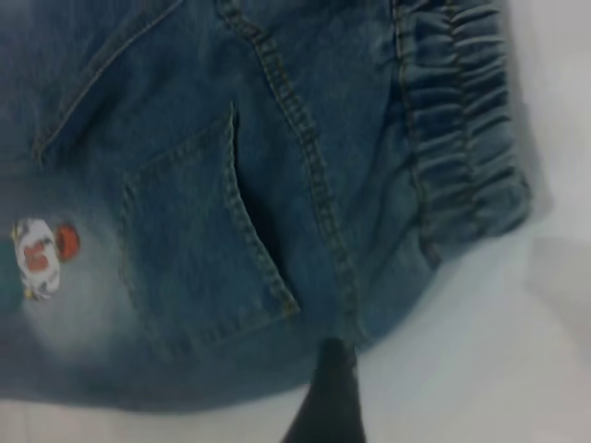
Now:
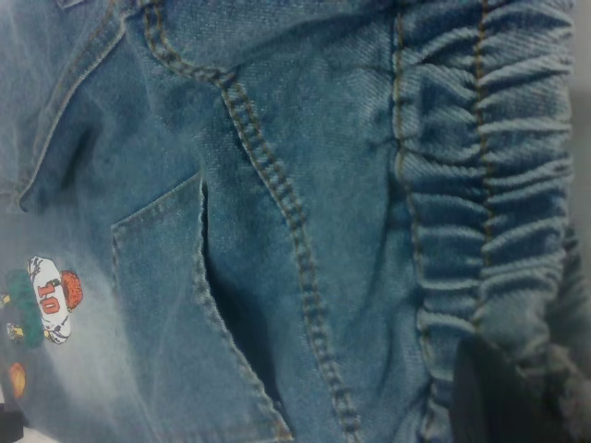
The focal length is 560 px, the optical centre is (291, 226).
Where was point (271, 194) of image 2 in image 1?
[289, 121]
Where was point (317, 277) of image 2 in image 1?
[326, 174]
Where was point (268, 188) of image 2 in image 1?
[287, 117]
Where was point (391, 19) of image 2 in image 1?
out of view
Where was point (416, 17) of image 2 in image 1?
out of view
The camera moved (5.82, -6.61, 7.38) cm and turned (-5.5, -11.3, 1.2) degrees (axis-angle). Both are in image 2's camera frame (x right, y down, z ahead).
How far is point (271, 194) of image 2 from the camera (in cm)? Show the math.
Match in image 1: (289, 121)
Lens distortion: small
Without the rotation = (289, 121) rotated by (5.5, 11.3, -1.2) degrees = (399, 60)
Shift in y = 60 - 194 = -134 px
Pixels from centre = 60 - 226 = -166 px
Depth = (focal length × move down - pixels from centre × move ahead) / shift = (560 × (-6.61) - (-166) × 7.38) / (-134) = (-3701.6 - (-1225.08)) / (-134) = -2476.52 / (-134) = 18.5 cm
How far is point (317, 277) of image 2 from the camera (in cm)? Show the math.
Match in image 1: (326, 174)
Lens distortion: small
Without the rotation = (326, 174) rotated by (5.5, 11.3, -1.2) degrees = (439, 114)
Shift in y = 114 - 277 = -163 px
Pixels from centre = 114 - 226 = -112 px
Depth = (focal length × move down - pixels from centre × move ahead) / shift = (560 × (-6.61) - (-112) × 7.38) / (-163) = (-3701.6 - (-826.56)) / (-163) = -2875.04 / (-163) = 17.6 cm
